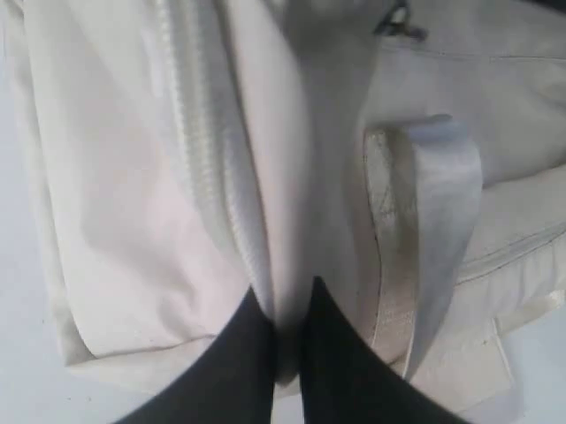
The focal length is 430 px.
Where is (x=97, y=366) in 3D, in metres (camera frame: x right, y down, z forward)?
(-0.089, 0.084, 0.213)

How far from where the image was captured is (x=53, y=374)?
0.210m

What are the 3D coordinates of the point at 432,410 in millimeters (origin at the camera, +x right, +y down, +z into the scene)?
(21, 31, 62)

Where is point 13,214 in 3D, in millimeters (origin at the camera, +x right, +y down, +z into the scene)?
(-129, 11, 212)

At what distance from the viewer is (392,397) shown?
0.065m

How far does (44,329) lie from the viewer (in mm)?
213

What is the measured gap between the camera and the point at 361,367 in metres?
0.074

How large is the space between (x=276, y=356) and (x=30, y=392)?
184 mm

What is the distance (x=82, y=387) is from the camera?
213 millimetres

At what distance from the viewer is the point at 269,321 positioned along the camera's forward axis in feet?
0.301

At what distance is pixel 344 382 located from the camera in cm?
7.1

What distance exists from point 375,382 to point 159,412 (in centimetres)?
3.3

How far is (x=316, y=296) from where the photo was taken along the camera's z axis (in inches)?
4.03

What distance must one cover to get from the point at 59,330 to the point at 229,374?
17.4 cm

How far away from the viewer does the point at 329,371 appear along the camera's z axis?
76 mm

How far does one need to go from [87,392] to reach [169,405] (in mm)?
183
